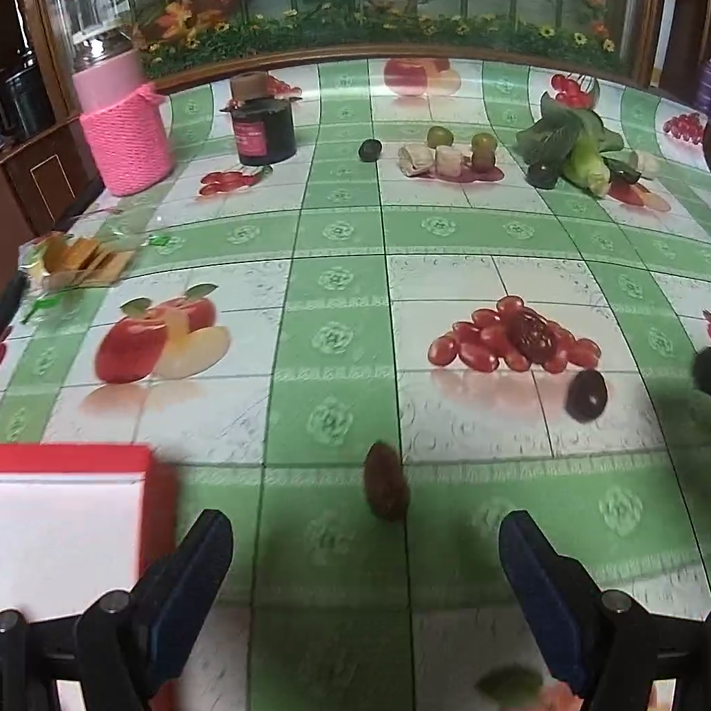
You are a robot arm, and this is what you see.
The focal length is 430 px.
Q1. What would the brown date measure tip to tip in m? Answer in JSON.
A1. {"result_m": 0.033}

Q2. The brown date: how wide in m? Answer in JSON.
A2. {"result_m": 0.017}

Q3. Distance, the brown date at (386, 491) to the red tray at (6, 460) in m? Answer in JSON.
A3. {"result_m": 0.180}

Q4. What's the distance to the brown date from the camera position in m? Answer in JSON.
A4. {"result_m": 0.163}

